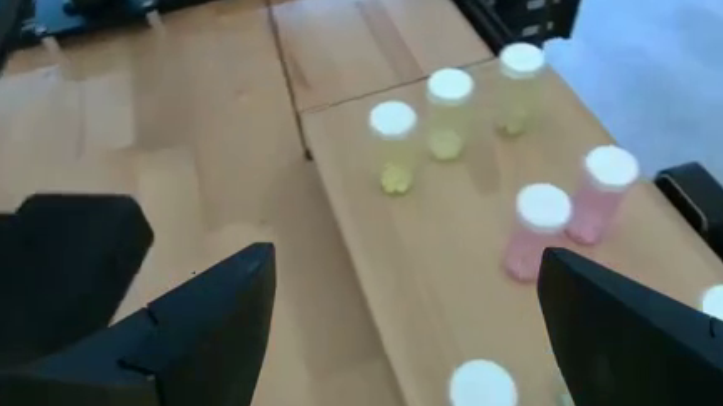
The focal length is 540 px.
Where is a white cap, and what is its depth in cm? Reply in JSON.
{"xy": [483, 393], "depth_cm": 21.2}
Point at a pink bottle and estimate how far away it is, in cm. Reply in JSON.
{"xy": [543, 201], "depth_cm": 26.6}
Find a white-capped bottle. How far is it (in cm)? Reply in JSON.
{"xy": [394, 121], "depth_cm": 31.0}
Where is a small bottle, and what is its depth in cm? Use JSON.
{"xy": [610, 164], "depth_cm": 27.7}
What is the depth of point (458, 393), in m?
0.213
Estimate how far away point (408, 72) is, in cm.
49.9
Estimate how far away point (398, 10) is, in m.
0.563
